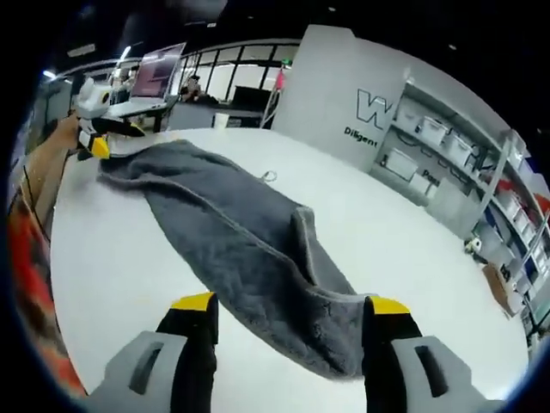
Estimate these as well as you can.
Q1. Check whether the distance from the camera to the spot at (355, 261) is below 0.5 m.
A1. yes

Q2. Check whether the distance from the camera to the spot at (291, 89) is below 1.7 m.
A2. no

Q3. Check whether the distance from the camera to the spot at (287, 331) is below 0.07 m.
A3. no

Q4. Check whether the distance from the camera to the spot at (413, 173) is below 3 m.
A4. yes

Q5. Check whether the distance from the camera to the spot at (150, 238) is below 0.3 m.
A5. yes

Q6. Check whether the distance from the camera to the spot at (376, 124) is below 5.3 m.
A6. yes

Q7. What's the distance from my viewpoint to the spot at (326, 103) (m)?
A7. 2.34 m

